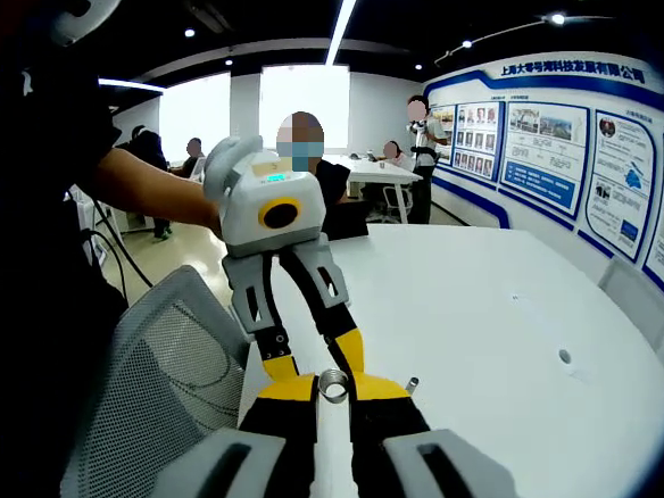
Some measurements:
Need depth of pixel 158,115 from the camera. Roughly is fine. 360 cm or so.
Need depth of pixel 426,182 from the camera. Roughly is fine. 247 cm or so.
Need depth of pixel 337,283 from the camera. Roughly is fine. 18 cm or so.
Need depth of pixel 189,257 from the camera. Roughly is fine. 222 cm or so.
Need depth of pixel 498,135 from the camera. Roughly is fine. 220 cm or so.
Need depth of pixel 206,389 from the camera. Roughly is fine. 25 cm or so.
